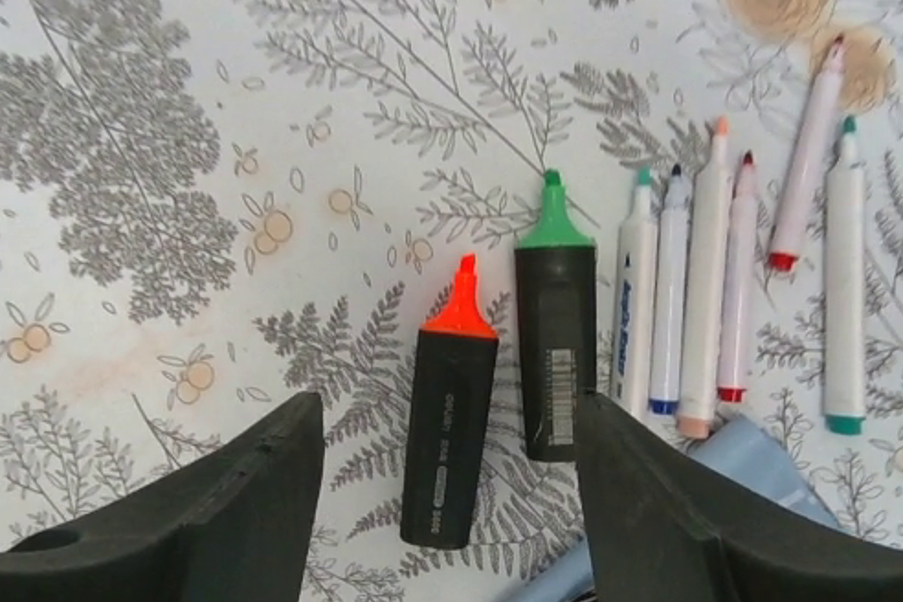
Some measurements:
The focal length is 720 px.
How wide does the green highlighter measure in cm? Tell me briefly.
Measured across, the green highlighter comes to 2.6 centimetres.
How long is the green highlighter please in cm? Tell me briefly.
End to end, the green highlighter spans about 9.8 centimetres.
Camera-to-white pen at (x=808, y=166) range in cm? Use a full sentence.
The picture puts the white pen at (x=808, y=166) at a depth of 24.9 centimetres.
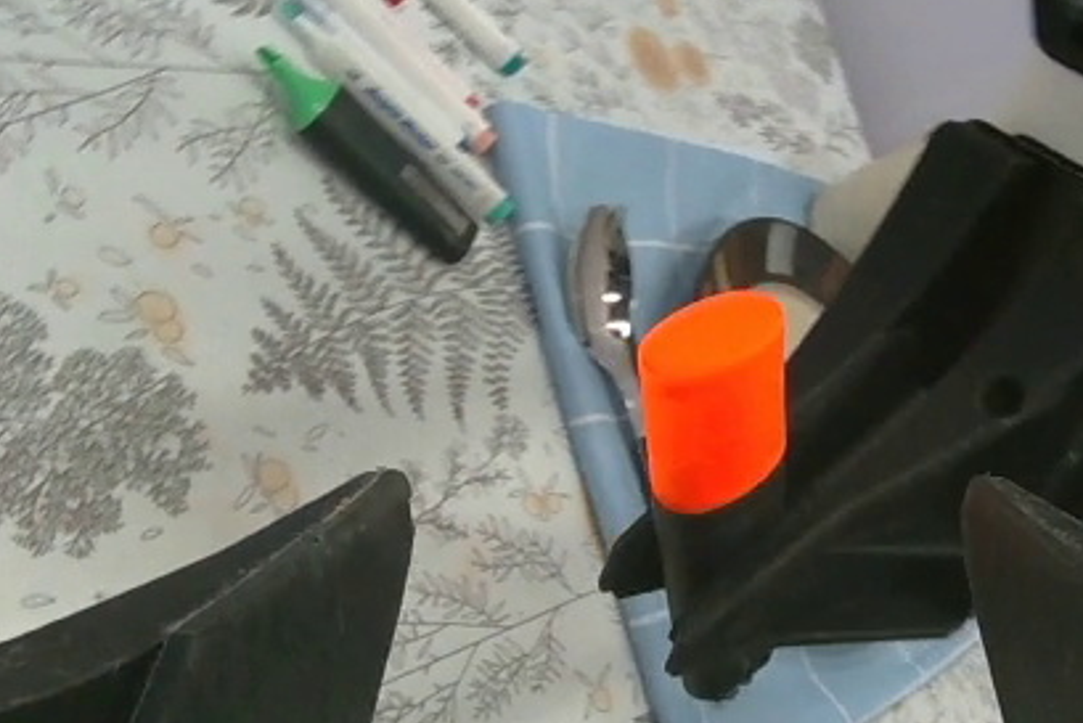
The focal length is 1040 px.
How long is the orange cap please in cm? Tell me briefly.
End to end, the orange cap spans about 3.7 centimetres.
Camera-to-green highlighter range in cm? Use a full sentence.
The picture puts the green highlighter at a depth of 35.8 centimetres.
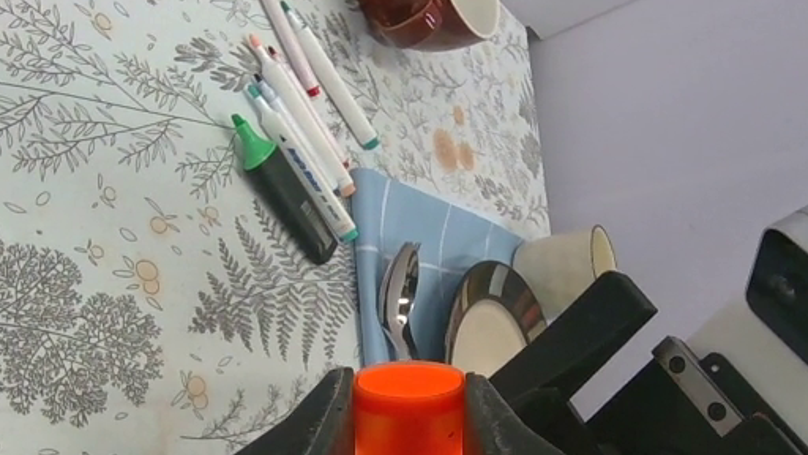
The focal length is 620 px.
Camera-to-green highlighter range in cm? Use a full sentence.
The picture puts the green highlighter at a depth of 34.3 centimetres.
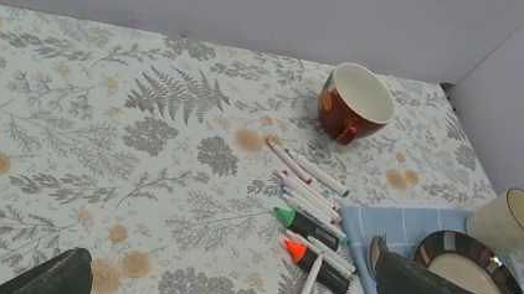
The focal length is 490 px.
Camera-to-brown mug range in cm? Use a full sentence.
The picture puts the brown mug at a depth of 73.3 centimetres.
